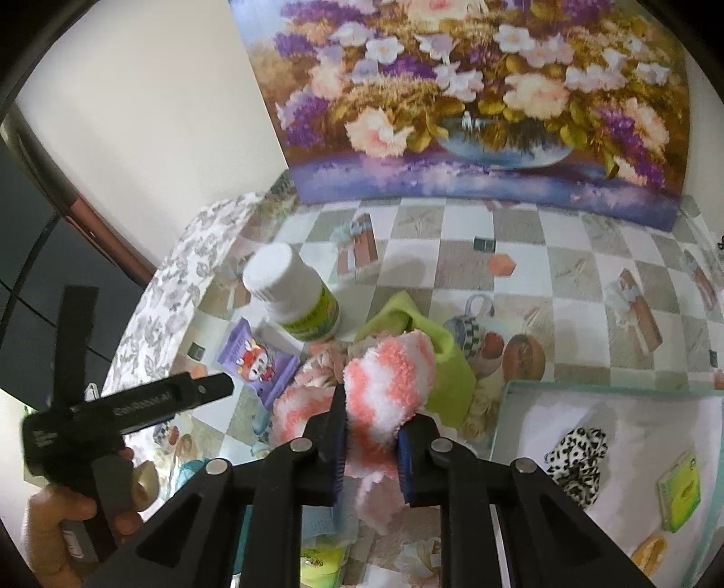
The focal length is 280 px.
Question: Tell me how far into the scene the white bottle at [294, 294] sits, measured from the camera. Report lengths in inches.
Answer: 8.7 in

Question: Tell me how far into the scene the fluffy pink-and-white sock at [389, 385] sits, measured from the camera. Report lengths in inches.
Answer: 3.6 in

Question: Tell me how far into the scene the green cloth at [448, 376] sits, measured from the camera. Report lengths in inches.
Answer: 8.2 in

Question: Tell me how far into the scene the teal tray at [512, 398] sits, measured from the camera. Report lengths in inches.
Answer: 7.8 in

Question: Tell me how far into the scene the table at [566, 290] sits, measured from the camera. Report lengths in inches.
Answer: 9.0 in

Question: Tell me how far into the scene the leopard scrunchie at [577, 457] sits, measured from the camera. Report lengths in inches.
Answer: 5.3 in

